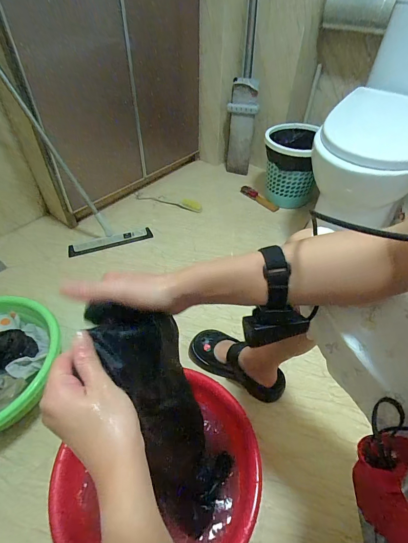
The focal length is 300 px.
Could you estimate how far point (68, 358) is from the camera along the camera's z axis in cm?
27.0

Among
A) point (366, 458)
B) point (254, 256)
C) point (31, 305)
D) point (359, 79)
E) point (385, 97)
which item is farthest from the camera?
point (359, 79)

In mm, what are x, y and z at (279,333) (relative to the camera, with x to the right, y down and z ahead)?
(85, 70, 339)

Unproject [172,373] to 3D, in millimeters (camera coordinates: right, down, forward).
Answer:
(-69, 222, 657)

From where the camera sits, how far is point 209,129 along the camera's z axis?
4.523 feet

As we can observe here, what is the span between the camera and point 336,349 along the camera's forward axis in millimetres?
384

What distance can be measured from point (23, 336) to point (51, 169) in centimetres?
58.0

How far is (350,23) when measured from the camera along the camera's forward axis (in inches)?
44.37

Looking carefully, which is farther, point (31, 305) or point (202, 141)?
point (202, 141)

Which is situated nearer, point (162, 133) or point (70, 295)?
point (70, 295)

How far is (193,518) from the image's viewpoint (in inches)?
20.65

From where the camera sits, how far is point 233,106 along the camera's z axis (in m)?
1.241

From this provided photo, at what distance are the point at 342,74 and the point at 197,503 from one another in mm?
1553

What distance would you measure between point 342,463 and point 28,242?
3.863 ft

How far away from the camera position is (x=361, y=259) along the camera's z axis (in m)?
0.310

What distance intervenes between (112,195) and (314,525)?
122.8 centimetres

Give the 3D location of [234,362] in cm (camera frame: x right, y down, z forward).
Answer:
(7.6, 22.9, 75.7)

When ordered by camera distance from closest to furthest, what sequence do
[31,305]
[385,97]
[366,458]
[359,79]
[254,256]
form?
[254,256]
[366,458]
[31,305]
[385,97]
[359,79]

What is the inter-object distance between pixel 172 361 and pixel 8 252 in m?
0.795

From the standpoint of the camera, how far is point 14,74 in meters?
0.810

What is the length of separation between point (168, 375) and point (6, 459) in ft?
1.267

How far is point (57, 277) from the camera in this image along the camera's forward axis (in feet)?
3.324

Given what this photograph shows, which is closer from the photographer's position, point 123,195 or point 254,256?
point 254,256
